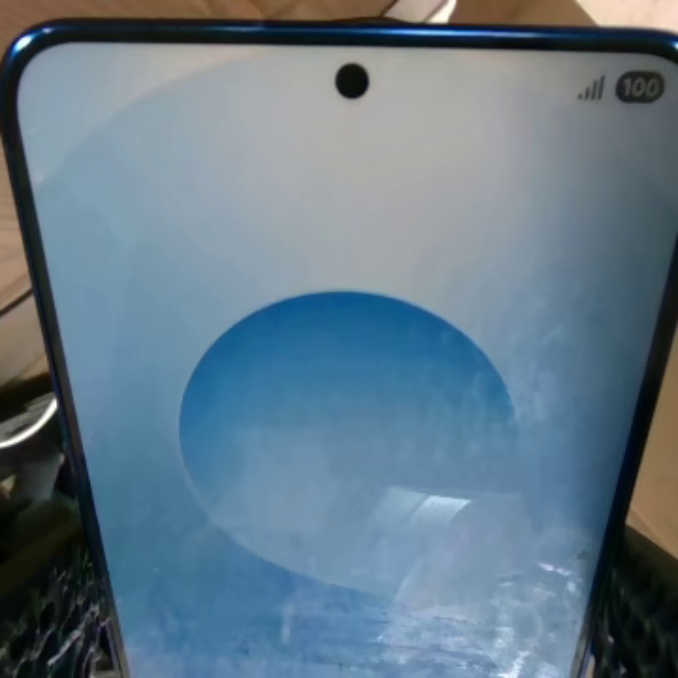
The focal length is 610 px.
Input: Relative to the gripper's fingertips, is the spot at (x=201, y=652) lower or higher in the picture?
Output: Lower
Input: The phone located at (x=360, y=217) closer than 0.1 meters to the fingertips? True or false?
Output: True
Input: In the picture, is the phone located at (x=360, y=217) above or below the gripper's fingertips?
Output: Above
